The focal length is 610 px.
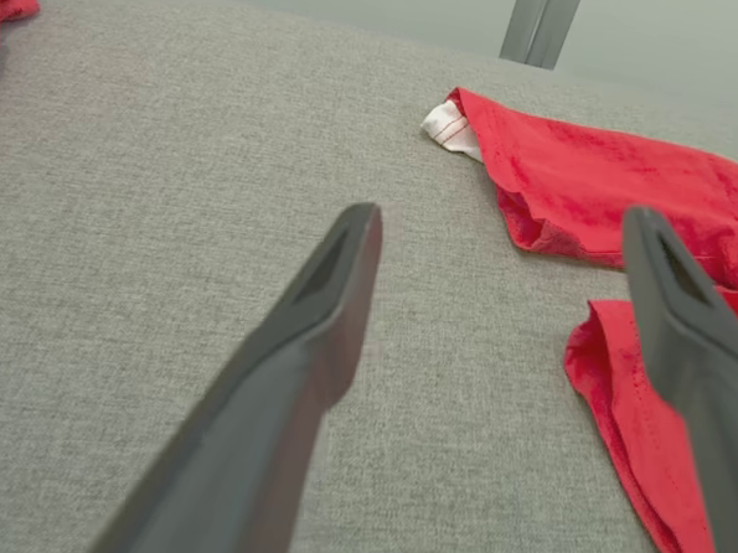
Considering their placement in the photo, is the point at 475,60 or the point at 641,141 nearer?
the point at 641,141

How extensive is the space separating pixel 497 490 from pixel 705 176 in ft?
0.644

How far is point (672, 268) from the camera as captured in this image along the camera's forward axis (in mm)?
86

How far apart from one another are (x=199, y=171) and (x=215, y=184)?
1.0 centimetres

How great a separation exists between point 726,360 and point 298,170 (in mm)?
224

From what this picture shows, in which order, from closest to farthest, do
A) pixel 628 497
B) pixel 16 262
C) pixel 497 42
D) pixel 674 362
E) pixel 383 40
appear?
pixel 674 362
pixel 628 497
pixel 16 262
pixel 383 40
pixel 497 42

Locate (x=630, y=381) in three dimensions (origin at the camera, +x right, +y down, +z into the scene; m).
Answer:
(0.090, 0.037, 0.203)

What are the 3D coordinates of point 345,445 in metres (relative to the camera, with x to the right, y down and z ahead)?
(-0.006, 0.050, 0.193)

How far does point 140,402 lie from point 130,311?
0.034m

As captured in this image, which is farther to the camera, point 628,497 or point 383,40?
point 383,40

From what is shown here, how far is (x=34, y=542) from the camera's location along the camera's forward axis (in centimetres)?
17.1

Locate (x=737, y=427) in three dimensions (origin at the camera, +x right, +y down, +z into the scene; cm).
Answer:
(4.3, 1.8, 6.7)

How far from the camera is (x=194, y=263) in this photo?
23.1 cm

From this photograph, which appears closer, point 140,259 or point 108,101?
point 140,259

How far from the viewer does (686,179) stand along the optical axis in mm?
281

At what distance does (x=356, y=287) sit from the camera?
0.294 ft

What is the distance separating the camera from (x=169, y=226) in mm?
242

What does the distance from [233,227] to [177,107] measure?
87 mm

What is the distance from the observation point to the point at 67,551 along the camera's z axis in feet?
0.560

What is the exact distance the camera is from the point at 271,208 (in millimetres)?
255

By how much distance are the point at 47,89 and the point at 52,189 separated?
0.239 ft

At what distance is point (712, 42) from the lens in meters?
0.667

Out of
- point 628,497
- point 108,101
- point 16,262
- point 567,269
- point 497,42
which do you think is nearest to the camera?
point 628,497
